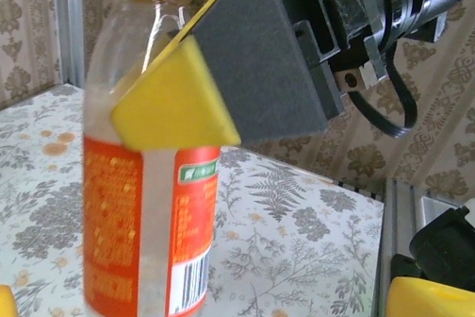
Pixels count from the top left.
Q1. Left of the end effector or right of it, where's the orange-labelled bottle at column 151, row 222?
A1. left

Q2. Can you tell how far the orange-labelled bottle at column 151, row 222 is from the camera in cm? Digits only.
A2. 13.4

